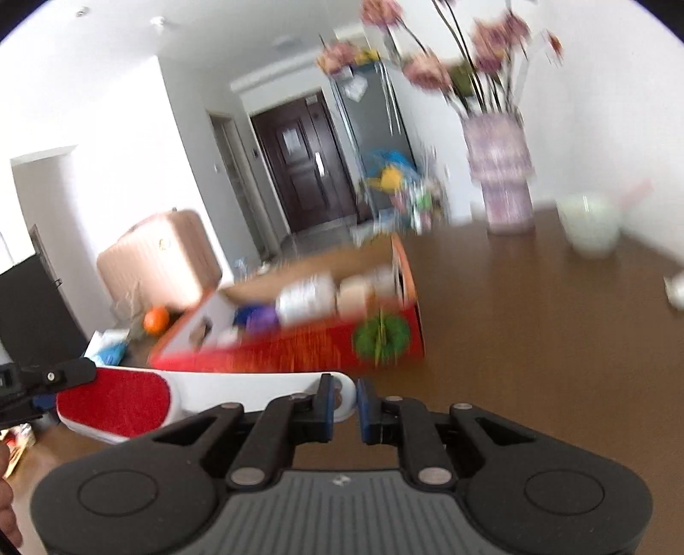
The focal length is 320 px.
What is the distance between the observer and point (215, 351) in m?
0.317

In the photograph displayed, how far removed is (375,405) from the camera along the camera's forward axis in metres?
0.100

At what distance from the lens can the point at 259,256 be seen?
12.398ft

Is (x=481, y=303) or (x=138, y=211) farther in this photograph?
(x=138, y=211)

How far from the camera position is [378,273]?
0.474 metres

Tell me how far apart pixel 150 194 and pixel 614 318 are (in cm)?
336.5

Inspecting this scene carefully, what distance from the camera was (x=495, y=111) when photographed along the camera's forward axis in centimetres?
44.7

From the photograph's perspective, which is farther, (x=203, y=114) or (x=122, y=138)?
(x=203, y=114)

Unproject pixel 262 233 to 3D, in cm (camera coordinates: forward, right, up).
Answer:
(411.2, -109.8, 101.2)

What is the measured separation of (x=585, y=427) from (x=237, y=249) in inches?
133.54

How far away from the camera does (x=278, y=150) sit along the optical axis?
171.21 inches

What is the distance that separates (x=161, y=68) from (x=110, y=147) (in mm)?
969

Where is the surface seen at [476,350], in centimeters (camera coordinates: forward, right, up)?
(29.6, 13.2, -4.2)

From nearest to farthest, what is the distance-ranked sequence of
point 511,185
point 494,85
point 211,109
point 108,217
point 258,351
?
point 258,351 < point 494,85 < point 511,185 < point 108,217 < point 211,109

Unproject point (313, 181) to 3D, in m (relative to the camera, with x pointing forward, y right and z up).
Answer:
(4.558, -0.473, 1.935)

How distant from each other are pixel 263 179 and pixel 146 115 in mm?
2231

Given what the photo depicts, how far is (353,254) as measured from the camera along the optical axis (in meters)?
0.485

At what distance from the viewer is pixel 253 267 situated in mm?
3519

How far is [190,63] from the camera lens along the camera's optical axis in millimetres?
2413

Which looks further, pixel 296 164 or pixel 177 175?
pixel 296 164

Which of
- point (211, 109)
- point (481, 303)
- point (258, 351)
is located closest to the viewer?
point (258, 351)

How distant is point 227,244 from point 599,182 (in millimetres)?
3085

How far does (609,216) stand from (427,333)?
330 mm
